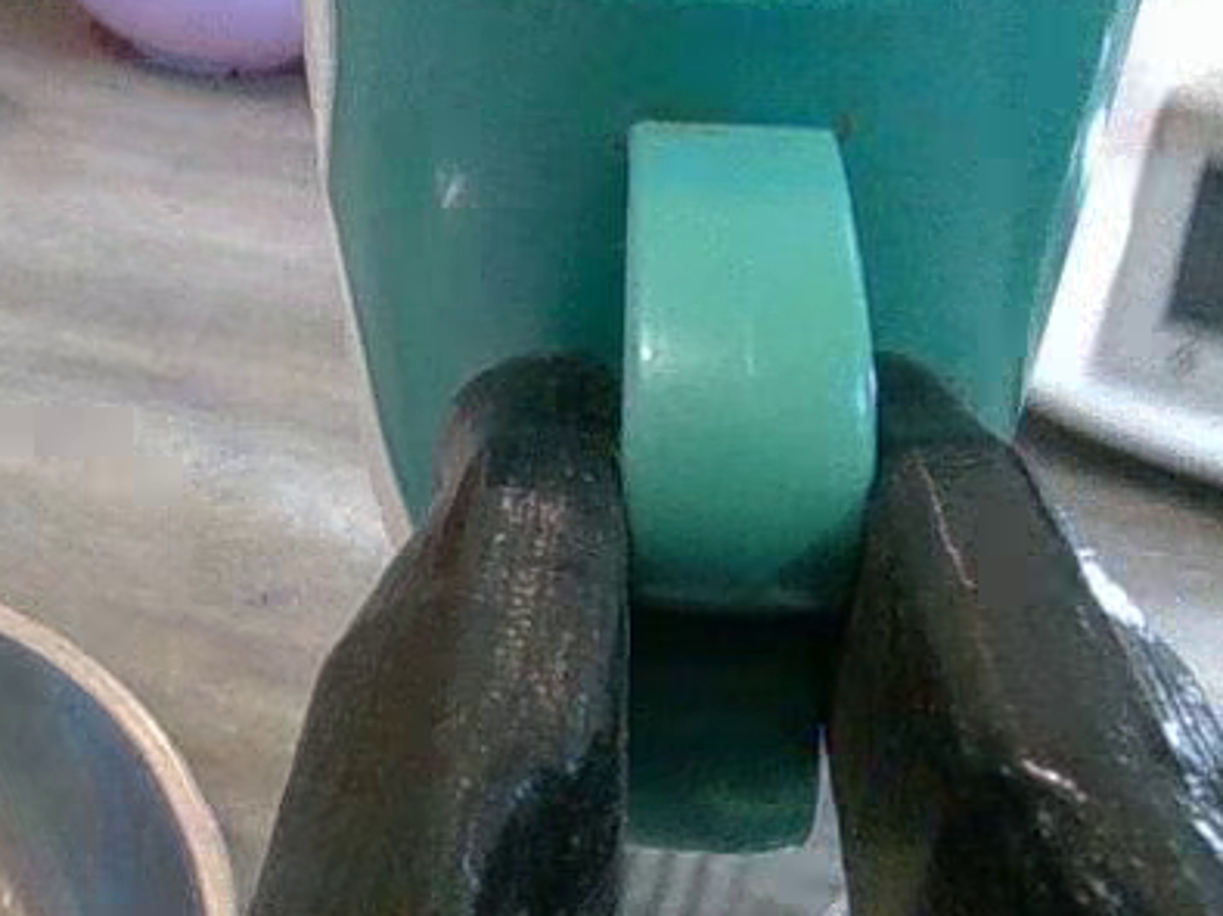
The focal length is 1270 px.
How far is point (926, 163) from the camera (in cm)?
9.4
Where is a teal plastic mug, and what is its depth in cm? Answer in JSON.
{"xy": [715, 54], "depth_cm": 8.7}
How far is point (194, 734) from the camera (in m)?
0.209
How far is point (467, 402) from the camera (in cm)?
8.3
